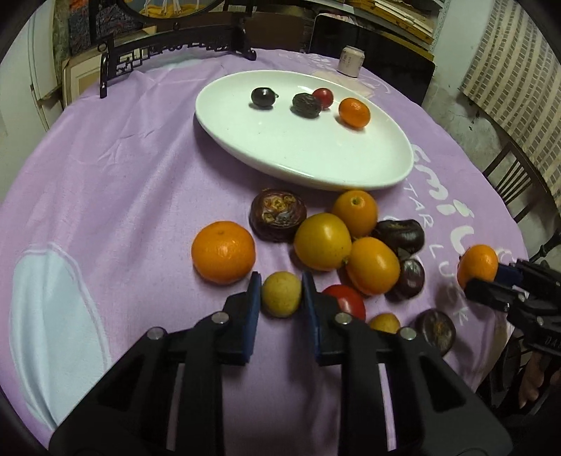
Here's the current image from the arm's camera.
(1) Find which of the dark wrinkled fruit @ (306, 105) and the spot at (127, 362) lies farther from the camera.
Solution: dark wrinkled fruit @ (306, 105)
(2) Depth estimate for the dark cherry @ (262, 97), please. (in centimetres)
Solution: 23.1
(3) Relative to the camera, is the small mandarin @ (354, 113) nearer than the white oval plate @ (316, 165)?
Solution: nope
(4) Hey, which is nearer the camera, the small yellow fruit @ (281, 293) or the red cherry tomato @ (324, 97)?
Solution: small yellow fruit
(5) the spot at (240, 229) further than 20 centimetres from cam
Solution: nope
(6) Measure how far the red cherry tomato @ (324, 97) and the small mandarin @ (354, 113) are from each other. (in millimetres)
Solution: 50
